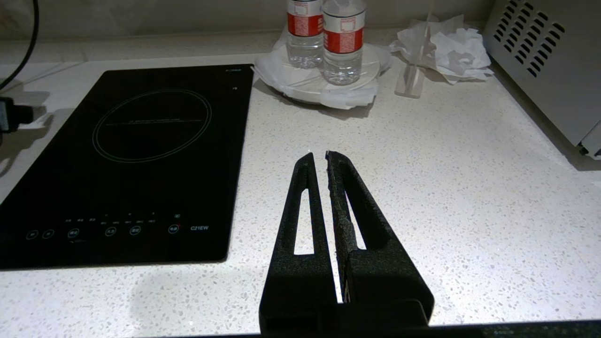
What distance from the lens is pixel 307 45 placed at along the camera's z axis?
52.9cm

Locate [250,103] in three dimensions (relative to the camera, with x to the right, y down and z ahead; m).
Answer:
(-0.090, -0.123, 0.537)

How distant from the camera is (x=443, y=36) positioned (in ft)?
1.833

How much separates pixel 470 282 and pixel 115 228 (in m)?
0.414

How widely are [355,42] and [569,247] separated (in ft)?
1.251

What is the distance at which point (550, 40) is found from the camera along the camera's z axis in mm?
448

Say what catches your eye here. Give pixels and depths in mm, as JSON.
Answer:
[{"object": "counter", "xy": [446, 197], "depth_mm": 391}]

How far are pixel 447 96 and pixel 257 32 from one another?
1.326 ft

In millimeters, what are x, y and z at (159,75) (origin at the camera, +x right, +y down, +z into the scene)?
(-284, -196, 603)

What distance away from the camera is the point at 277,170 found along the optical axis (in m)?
0.431

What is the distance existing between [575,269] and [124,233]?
1.693 ft

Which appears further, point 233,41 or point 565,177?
point 233,41

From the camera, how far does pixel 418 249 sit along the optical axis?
1.128 ft

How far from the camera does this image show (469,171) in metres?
0.419

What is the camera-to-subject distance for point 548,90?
0.455 metres

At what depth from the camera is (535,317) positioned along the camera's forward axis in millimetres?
293

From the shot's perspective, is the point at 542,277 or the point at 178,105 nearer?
the point at 542,277
